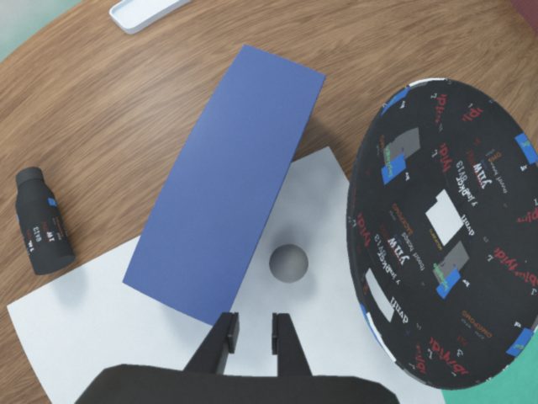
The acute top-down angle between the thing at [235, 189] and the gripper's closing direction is 68 deg.
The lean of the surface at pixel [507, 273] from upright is 47 deg.
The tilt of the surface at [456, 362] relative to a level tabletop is 56 deg.
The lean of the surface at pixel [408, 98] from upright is 23 deg.
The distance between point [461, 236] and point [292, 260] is 0.193 meters.
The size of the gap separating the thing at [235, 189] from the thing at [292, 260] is 0.015 meters.
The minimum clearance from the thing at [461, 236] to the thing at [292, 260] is 0.038 meters.
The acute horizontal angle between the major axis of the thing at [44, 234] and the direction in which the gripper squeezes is 60 deg.
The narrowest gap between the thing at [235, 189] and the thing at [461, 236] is 0.040 meters.
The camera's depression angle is 77 deg.
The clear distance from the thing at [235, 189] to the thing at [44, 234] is 0.069 meters.
